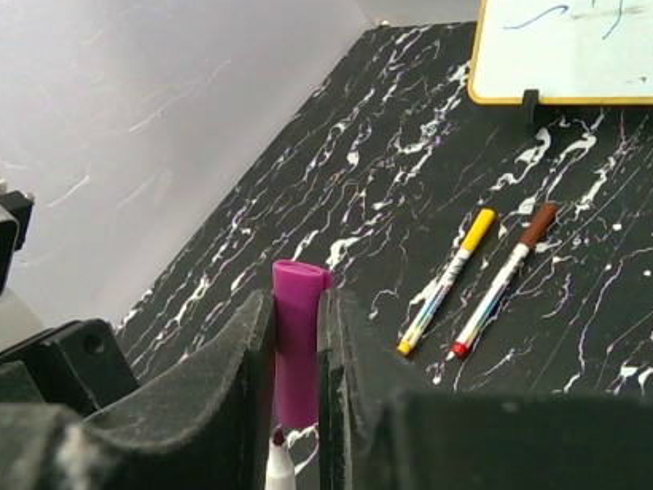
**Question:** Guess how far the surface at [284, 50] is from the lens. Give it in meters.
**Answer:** ~0.859 meters.

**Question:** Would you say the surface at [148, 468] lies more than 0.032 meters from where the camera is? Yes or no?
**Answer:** Yes.

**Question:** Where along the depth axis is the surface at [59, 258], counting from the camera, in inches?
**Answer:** ~29.3 inches.

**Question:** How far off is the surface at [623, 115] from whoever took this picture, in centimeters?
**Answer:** ~51.7 centimeters.

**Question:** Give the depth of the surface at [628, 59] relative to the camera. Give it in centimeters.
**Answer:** ~48.8 centimeters.

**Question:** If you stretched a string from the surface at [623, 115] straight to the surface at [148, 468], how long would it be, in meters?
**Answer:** ~0.555 meters.

